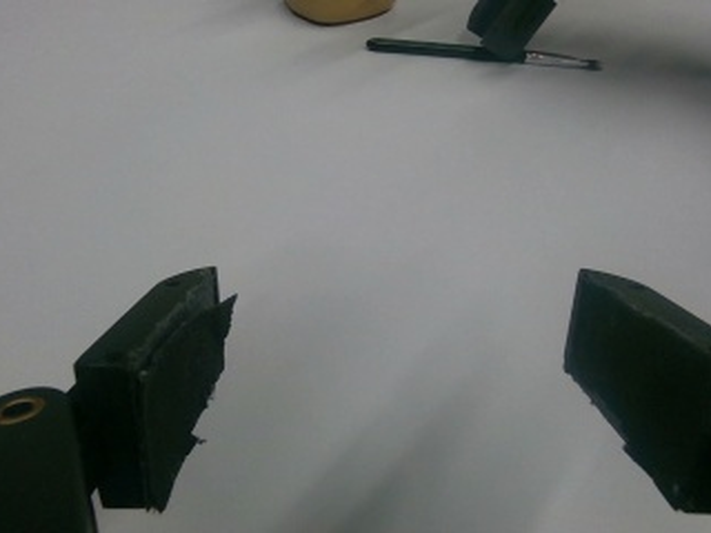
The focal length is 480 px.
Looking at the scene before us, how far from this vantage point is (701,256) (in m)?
0.207

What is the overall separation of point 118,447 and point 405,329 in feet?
0.385

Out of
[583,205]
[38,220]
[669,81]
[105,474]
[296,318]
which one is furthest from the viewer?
[669,81]

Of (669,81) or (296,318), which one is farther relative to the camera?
(669,81)

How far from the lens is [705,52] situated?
334 mm

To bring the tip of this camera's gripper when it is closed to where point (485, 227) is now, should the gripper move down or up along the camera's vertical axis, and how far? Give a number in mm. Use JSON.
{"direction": "up", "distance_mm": 23}

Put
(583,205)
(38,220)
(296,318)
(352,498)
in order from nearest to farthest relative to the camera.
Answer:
1. (352,498)
2. (296,318)
3. (38,220)
4. (583,205)

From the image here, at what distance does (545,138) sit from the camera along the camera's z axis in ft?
0.829

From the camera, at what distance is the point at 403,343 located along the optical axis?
0.552ft

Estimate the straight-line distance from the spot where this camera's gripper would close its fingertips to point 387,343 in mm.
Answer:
59

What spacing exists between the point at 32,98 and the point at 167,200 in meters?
0.114

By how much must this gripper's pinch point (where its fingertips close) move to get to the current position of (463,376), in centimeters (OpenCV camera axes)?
(2.6, 3.0, 4.9)

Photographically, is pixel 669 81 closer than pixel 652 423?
No

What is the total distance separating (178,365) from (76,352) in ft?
0.342

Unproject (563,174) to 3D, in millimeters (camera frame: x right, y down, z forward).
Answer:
(101, -45, 235)

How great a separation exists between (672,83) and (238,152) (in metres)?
0.273

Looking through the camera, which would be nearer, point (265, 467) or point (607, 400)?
point (607, 400)

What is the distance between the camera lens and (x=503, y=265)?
195mm

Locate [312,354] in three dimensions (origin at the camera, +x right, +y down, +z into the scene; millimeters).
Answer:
(-15, 30, 163)

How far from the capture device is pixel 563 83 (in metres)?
0.293

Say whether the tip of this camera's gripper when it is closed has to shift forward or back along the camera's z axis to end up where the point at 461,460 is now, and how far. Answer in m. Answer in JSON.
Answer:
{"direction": "forward", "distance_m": 0.031}

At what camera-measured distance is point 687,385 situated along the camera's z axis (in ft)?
0.231

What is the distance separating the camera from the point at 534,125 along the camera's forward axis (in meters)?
0.260

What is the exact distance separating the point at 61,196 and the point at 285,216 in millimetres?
96

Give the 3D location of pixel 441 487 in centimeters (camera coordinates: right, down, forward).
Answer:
(2.5, 6.4, 13.8)

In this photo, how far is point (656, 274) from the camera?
0.649 ft

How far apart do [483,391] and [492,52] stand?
227mm
